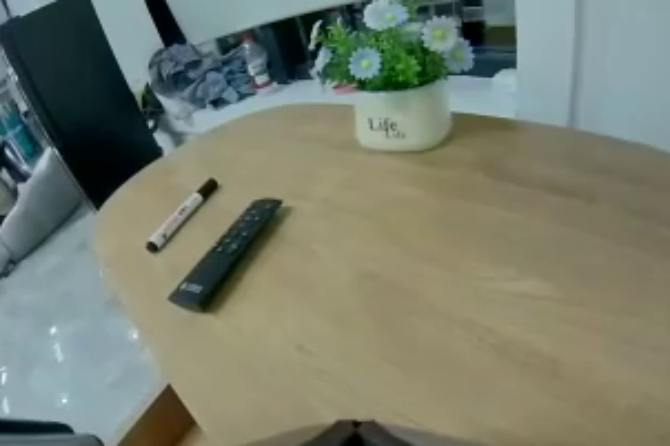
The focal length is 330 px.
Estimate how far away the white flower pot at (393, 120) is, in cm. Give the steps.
True span ~ 11.7 cm
Edges: (357, 125), (449, 113)
Span in pixels = sqrt((449 - 357)**2 + (125 - 113)**2) = 93 px
Distance from the camera = focal length * true span / span in pixels = 330 * 11.7 / 93 = 41.5 cm
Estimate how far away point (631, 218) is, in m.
0.249
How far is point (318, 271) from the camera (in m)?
0.285
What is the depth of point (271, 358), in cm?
23.0
